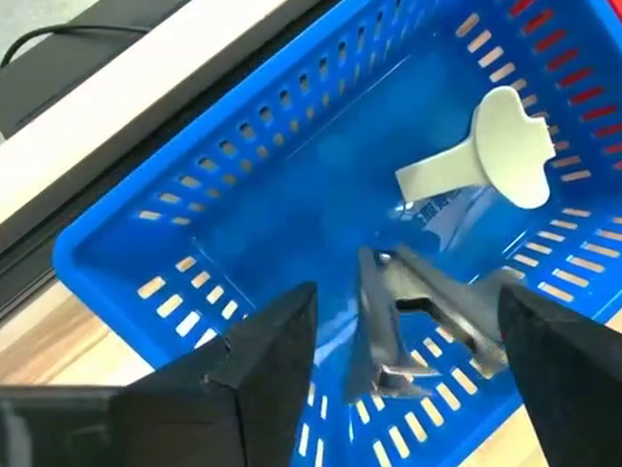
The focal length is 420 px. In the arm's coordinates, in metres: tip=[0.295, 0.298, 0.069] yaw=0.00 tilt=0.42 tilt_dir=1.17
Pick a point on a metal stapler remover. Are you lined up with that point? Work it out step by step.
Metal stapler remover: at (441, 305)
Spot straight below the gripper: (401, 305)
Error right in the image ≈ 0.009 m
Error up in the image ≈ 0.001 m
Image right, in the arm's axes = (cos(yaw), sin(yaw)) = (cos(0.00), sin(0.00)) = (1.000, 0.000)
Image up, in the arm's axes = (-sin(yaw), cos(yaw)) = (0.000, 1.000)
Move = error right × image right + error up × image up = 0.009 × (1.000, 0.000) + 0.001 × (0.000, 1.000) = (0.009, 0.001) m
New position = tip + move = (0.295, 0.298) + (0.009, 0.001) = (0.304, 0.299) m
Distance to move = √(0.009² + 0.001²) = 0.009 m
Lined up (within 0.02 m)? 0.009 < 0.02, so yes
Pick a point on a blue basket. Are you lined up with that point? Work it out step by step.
Blue basket: at (148, 260)
Spot straight below the gripper: (401, 305)
Error right in the image ≈ -0.071 m
Error up in the image ≈ 0.014 m
Image right, in the arm's axes = (cos(yaw), sin(yaw)) = (cos(0.00), sin(0.00)) = (1.000, 0.000)
Image up, in the arm's axes = (-sin(yaw), cos(yaw)) = (0.000, 1.000)
Move = error right × image right + error up × image up = -0.071 × (1.000, 0.000) + 0.014 × (0.000, 1.000) = (-0.071, 0.014) m
New position = tip + move = (0.295, 0.298) + (-0.071, 0.014) = (0.224, 0.312) m
Distance to move = √((-0.071)² + 0.014²) = 0.072 m
Lined up (within 0.02 m)? 0.072 ≥ 0.02, so no
